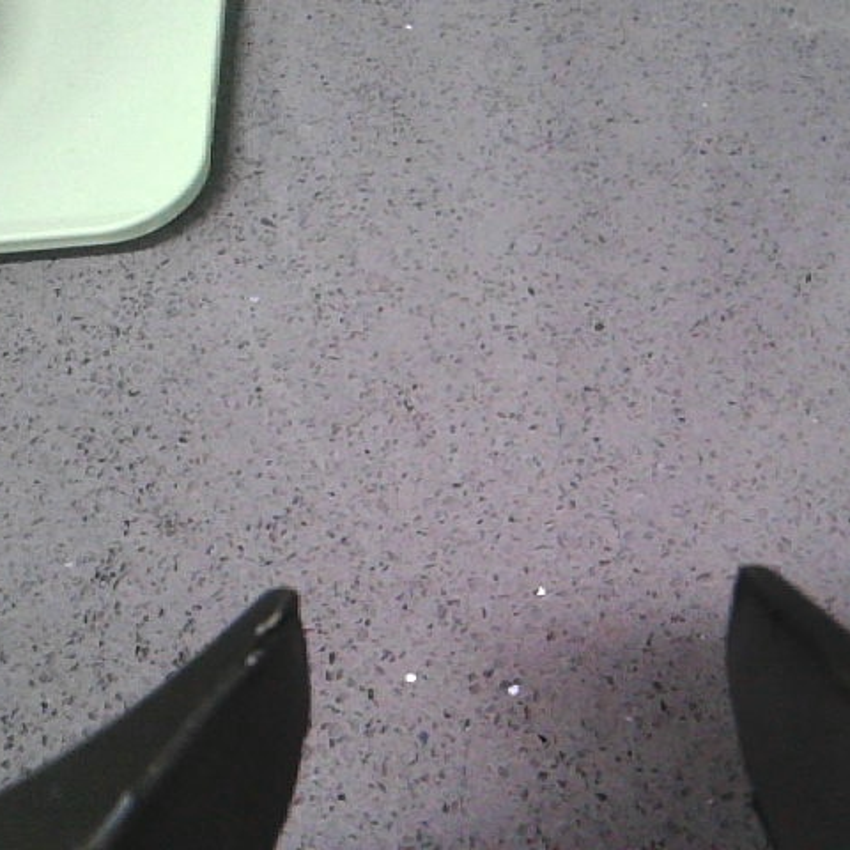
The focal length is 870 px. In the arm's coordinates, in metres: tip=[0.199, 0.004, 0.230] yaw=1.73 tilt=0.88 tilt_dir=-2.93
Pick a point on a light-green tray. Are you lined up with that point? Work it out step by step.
Light-green tray: at (78, 98)
Going straight down, the gripper lands at: (564, 771)
Gap right in the image ≈ -0.180 m
Gap up in the image ≈ 0.247 m
Image right, in the arm's axes = (cos(yaw), sin(yaw)) = (cos(1.73), sin(1.73)) = (-0.159, 0.987)
Image up, in the arm's axes = (-sin(yaw), cos(yaw)) = (-0.987, -0.159)
Move = gap right · image right + gap up · image up = -0.180 · (-0.159, 0.987) + 0.247 · (-0.987, -0.159) = (-0.215, -0.217) m
New position = tip + move = (0.199, 0.004) + (-0.215, -0.217) = (-0.016, -0.213) m
Distance to move = √((-0.215)² + (-0.217)²) = 0.305 m
Lined up (within 0.02 m)? 0.305 ≥ 0.02, so no
